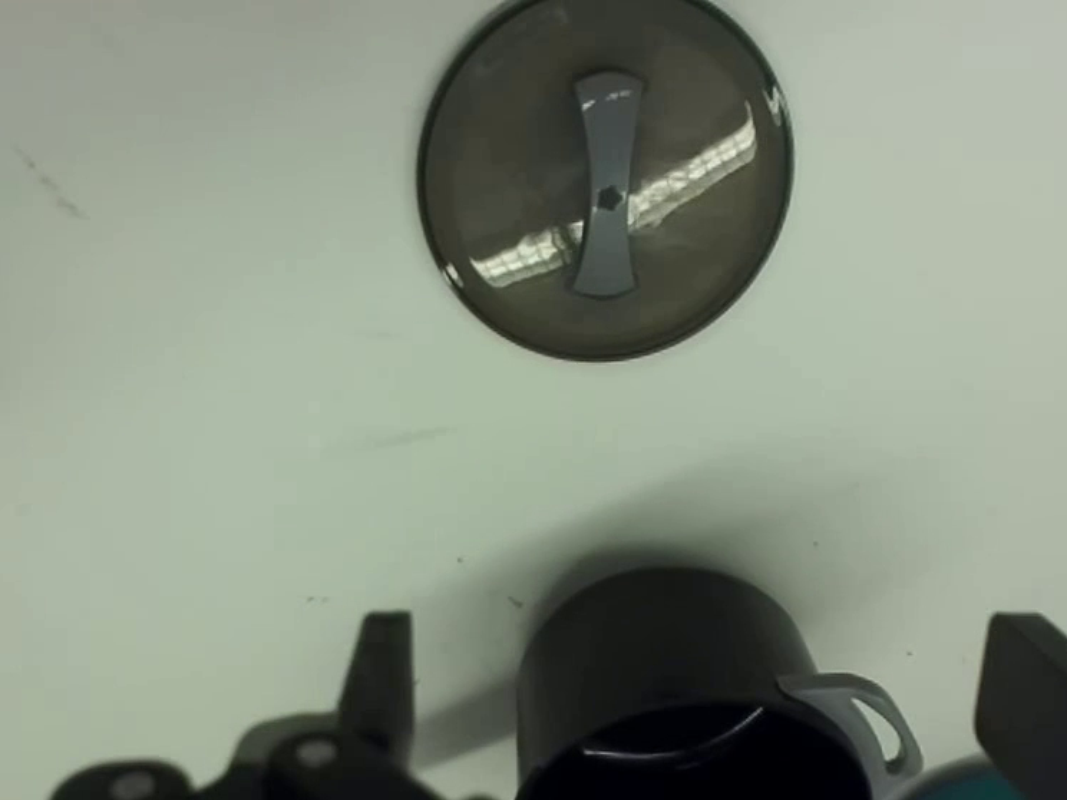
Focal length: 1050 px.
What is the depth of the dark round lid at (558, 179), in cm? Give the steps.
Physical span ~ 11.1 cm
Edge pixels: (420, 179), (789, 179)
Span in pixels = 789 - 420 = 369 px
Depth = focal length * physical span / span in pixels = 1050 * 11.1 / 369 = 31.6 cm
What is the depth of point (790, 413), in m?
0.357
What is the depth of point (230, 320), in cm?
34.3
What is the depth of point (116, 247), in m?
0.331
